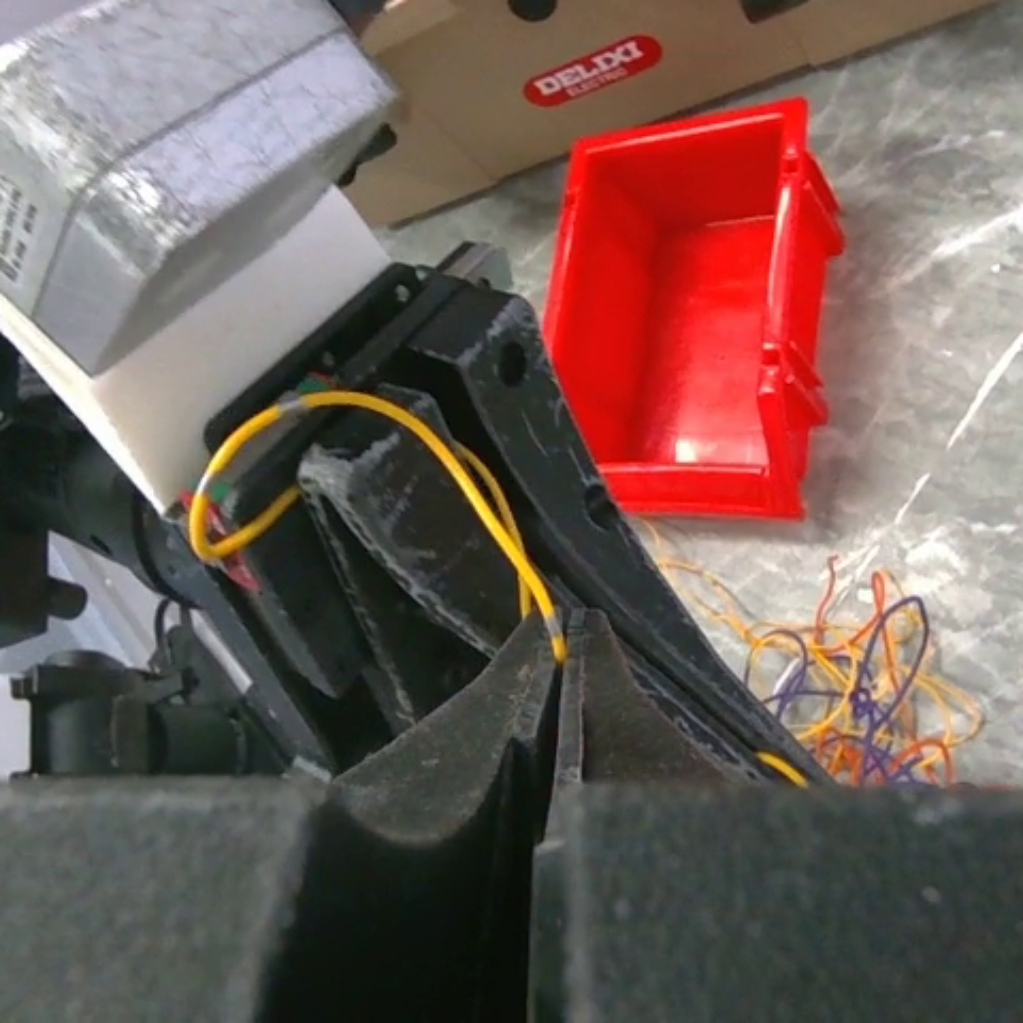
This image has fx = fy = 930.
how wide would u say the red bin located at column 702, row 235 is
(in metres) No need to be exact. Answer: around 0.13 metres
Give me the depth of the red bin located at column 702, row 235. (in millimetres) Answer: around 496 millimetres
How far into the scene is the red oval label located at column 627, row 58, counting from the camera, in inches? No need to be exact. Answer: around 19 inches
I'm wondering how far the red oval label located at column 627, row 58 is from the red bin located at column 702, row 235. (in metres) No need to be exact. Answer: around 0.10 metres
